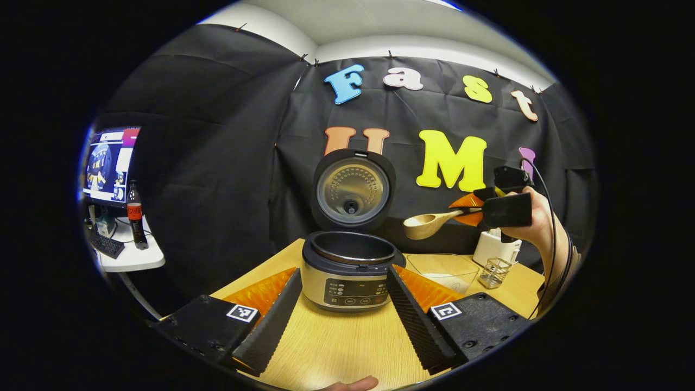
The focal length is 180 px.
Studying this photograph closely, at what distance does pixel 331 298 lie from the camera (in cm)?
24.2

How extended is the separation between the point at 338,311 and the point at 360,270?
121 millimetres

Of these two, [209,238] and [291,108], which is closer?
[209,238]

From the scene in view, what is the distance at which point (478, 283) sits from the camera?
36.2 centimetres

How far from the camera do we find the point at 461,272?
0.457 meters

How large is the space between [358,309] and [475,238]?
68.1 cm

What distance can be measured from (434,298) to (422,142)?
738 mm

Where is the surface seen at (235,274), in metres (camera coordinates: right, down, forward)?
(-0.571, 0.452, 0.664)

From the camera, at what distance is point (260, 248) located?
79.1 centimetres

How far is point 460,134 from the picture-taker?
1.976 feet

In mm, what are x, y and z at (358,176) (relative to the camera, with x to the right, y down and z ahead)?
(30, -59, 428)

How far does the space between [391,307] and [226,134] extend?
947mm

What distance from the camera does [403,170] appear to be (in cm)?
70.2

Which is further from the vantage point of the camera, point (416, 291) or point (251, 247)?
point (251, 247)

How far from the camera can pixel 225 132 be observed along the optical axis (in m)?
0.602

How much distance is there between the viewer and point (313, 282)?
255 mm

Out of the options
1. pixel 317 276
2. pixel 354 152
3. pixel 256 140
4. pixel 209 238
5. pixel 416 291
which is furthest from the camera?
pixel 256 140

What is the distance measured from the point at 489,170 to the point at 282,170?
997 millimetres

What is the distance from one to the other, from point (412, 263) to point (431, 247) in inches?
6.90

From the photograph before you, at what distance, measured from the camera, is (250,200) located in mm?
748

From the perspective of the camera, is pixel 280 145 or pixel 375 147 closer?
pixel 375 147

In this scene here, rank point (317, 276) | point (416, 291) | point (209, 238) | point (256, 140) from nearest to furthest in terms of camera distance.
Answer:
point (416, 291) < point (317, 276) < point (209, 238) < point (256, 140)

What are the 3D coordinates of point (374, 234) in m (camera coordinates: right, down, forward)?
(0.122, 0.186, 0.734)
